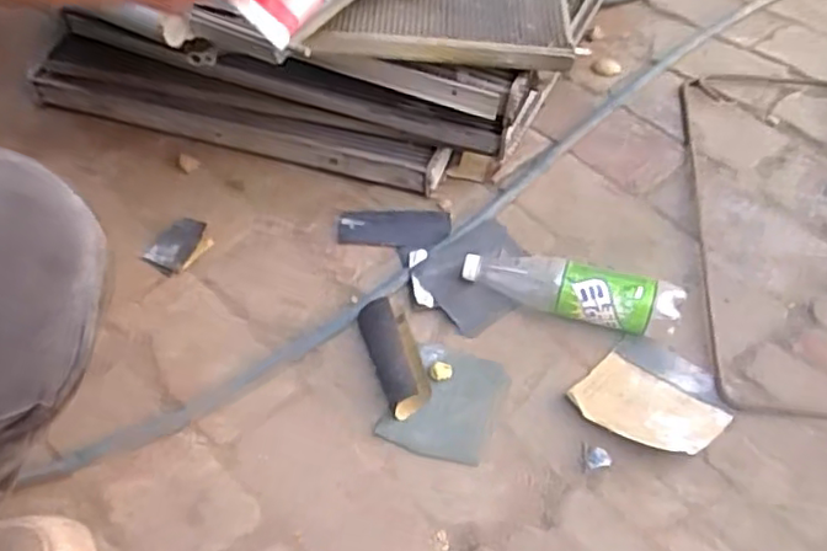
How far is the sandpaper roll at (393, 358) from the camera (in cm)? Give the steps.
Edge pixels: (373, 299), (416, 411)
Actual size ≈ 12.6 cm
Size in the image = √((416 − 373)² + (411 − 299)²) = 120 px
Focal length ≈ 740 px
Depth = focal length × actual size / size in the image = 740 × 12.6 / 120 = 77.7 cm
